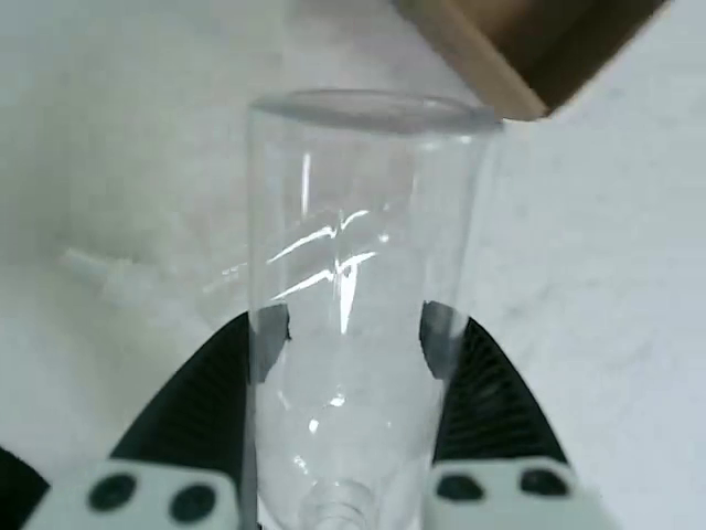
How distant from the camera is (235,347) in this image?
4.02 inches

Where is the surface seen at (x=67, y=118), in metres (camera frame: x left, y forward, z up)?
(0.127, 0.215, 0.063)

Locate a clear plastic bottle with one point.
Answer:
(363, 199)

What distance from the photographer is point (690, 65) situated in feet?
0.741

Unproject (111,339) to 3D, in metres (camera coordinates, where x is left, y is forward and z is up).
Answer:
(0.124, 0.248, -0.037)

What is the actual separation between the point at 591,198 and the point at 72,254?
24.8cm

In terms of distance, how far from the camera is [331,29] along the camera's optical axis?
0.213 metres

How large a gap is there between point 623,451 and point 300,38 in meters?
0.277

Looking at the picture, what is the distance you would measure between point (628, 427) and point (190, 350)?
24.2 centimetres

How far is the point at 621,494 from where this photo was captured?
292mm

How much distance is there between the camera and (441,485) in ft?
0.221

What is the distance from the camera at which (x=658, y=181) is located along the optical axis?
0.240 m

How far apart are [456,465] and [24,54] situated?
237 mm

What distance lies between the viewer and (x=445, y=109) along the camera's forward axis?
0.734 ft

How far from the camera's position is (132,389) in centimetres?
25.7

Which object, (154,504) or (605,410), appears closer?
(154,504)

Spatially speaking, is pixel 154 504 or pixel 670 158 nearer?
pixel 154 504
